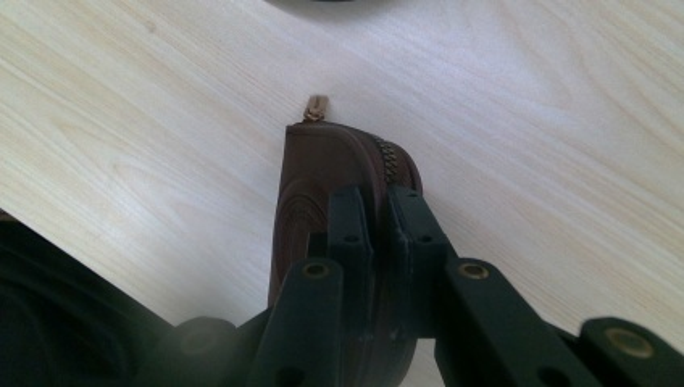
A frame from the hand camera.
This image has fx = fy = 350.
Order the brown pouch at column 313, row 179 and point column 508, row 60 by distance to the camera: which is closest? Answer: the brown pouch at column 313, row 179
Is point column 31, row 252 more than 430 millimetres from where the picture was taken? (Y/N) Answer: N
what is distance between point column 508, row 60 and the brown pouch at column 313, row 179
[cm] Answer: 11.8 centimetres
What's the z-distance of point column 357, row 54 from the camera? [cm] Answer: 17.8 centimetres
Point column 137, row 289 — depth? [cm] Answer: 22.2 centimetres
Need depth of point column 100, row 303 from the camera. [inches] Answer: 10.1 inches
